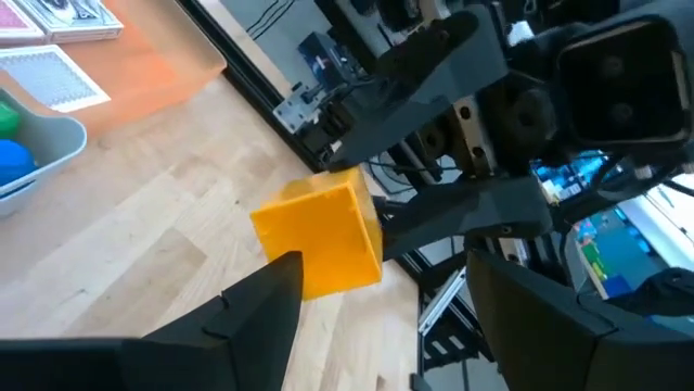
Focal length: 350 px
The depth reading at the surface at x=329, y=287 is 11.0 cm.
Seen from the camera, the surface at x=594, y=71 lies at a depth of 13.7 cm.
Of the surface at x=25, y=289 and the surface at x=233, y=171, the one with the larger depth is the surface at x=233, y=171.
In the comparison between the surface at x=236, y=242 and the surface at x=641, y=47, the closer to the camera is the surface at x=641, y=47.
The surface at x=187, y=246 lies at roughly 35.2 cm from the camera.
